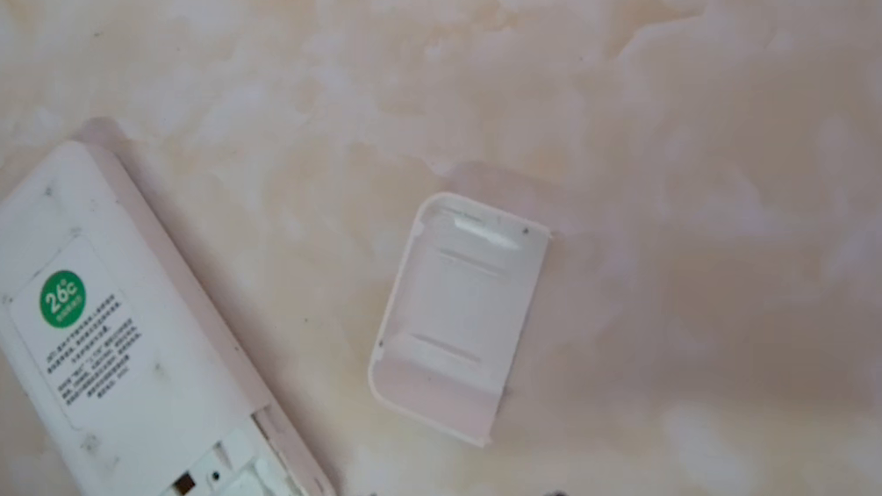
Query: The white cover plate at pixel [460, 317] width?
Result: ~3.7 centimeters
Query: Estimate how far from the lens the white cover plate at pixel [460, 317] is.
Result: ~15.9 centimeters
